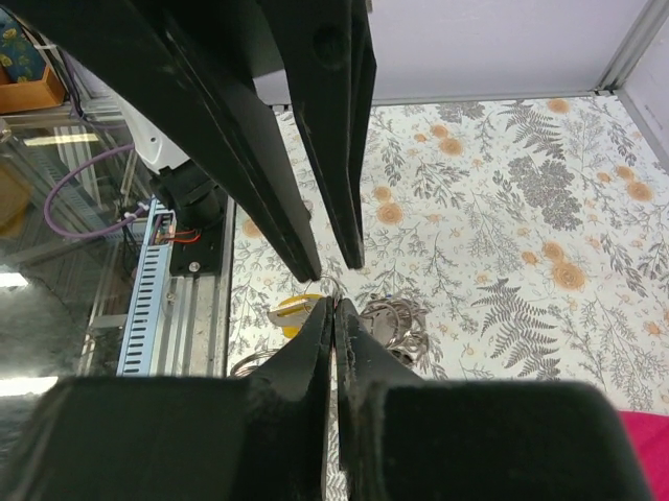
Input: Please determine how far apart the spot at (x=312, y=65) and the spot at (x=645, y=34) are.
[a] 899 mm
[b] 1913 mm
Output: a
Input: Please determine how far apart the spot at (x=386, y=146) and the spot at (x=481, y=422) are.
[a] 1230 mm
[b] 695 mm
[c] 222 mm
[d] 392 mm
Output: b
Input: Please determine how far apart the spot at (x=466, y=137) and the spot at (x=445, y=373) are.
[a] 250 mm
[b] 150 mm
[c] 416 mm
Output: c
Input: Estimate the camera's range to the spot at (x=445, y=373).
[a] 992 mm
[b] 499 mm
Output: b
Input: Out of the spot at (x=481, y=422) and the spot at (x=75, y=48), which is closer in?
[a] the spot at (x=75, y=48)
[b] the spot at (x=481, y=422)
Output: b
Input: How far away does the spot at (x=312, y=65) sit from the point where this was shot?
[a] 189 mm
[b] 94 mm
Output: b
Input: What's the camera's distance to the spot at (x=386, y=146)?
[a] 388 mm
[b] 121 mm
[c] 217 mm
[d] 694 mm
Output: d
